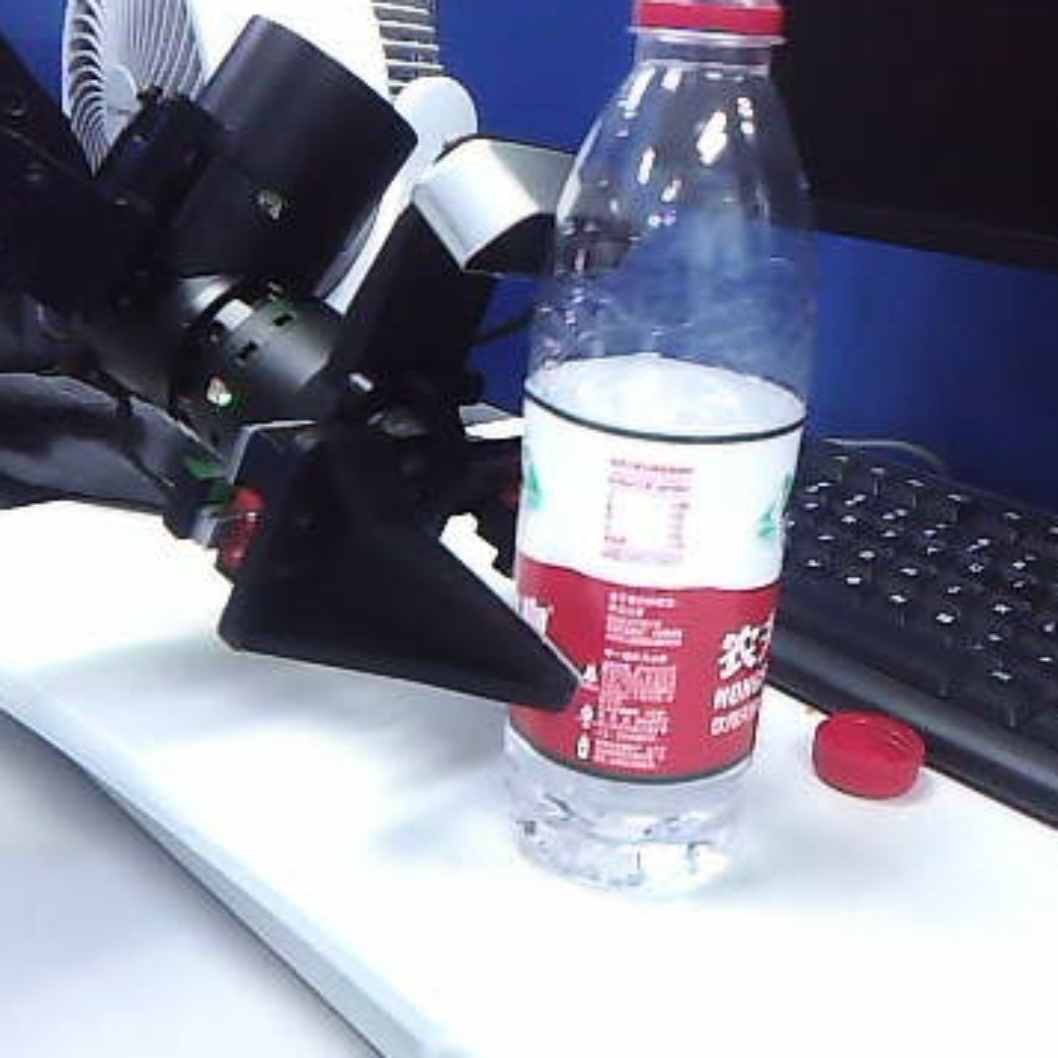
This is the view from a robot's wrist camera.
which is tinier in reality, the bottle or the red cap at (869, 754)?
(A) the red cap
(B) the bottle
(A) the red cap

In the image, should the red cap at (869, 754) move up or down to reach the bottle?
(A) down
(B) up
(B) up

To get the red cap at (869, 754) over to the bottle, would it have to go right or left in the image?
(A) right
(B) left
(B) left

